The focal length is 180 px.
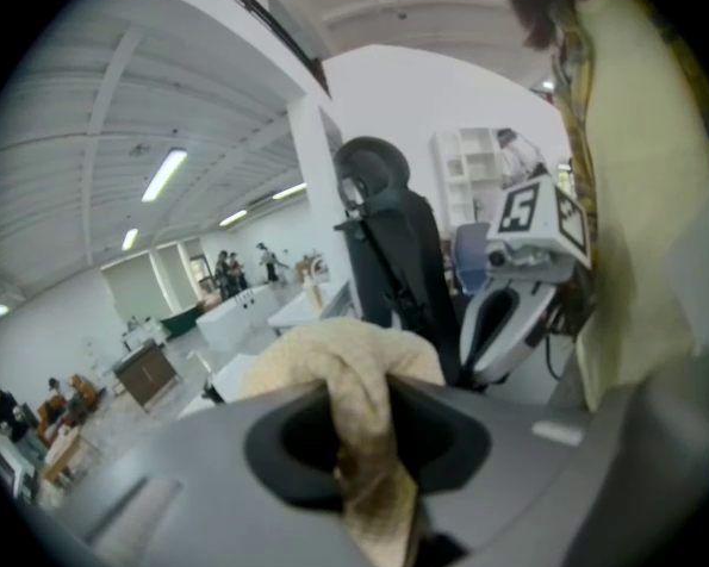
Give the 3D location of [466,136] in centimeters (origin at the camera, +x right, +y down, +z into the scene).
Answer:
(137.1, -185.4, 163.7)

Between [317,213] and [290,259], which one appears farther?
[290,259]

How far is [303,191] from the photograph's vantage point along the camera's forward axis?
4.427m

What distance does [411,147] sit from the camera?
1.895 m

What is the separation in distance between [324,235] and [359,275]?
0.655 metres

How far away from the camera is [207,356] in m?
2.471

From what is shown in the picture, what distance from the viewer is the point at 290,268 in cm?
535.4

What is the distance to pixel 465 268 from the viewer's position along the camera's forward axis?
135.6cm

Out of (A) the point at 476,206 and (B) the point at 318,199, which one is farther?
(A) the point at 476,206

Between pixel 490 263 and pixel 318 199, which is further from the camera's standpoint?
pixel 318 199

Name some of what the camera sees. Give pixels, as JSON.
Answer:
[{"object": "pale yellow checked cloth garment", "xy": [335, 359]}]

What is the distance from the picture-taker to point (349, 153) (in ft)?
1.261

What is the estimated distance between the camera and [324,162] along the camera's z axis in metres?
1.439

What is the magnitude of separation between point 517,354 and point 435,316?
333 millimetres

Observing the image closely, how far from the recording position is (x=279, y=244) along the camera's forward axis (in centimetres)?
517.2

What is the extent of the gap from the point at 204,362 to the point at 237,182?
3497 millimetres

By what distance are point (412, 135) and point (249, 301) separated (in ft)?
12.092

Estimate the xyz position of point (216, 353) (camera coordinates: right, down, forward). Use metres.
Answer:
(-2.380, 1.178, 2.537)
